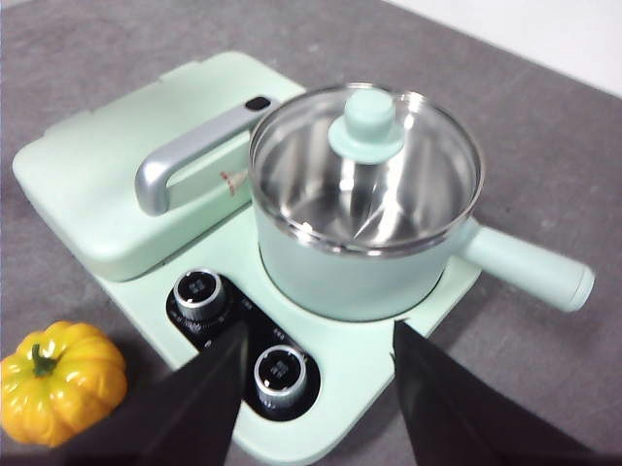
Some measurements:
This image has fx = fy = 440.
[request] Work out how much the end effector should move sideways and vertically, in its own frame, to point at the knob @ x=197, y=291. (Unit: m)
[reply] The in-plane displacement from the gripper axis to the knob @ x=197, y=291 amounts to 0.086 m left and 0.080 m down.
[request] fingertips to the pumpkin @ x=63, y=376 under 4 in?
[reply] No.
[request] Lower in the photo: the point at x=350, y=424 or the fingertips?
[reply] The point at x=350, y=424 is lower in the photo.
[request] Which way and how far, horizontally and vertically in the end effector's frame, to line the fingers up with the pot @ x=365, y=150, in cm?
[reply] To line the gripper up with the pot @ x=365, y=150 in its own frame, it should move 2.9 cm right and 2.0 cm up.
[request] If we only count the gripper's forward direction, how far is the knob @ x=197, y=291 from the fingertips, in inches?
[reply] Ignoring sideways offset, the knob @ x=197, y=291 is ahead of the fingertips along the approach axis by 6.7 in.
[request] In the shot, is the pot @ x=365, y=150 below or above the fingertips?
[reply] The pot @ x=365, y=150 appears above the fingertips in the shot.
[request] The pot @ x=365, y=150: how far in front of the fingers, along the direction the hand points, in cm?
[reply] Measured along the approach axis, the fingertips are short of the pot @ x=365, y=150 by 17.1 cm.
